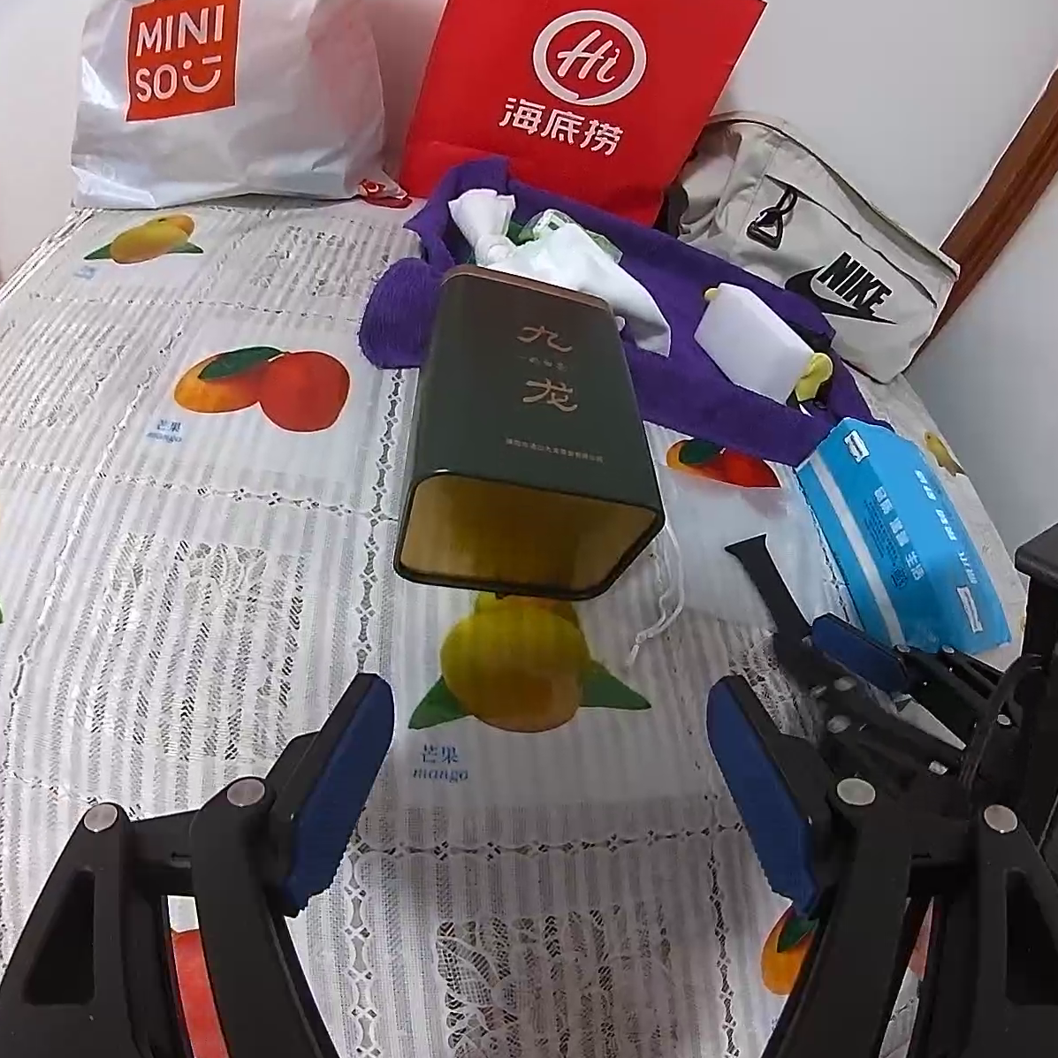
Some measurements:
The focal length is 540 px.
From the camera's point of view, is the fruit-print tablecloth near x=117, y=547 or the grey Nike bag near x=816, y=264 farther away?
The farther one is the grey Nike bag.
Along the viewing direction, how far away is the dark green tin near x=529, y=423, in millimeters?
Somewhere near 165 mm.
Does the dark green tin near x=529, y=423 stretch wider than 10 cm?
no
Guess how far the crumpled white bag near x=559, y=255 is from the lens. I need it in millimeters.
Depth: 249 mm.
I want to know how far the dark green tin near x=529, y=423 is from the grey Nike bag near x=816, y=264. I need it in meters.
My estimate is 0.415 m.
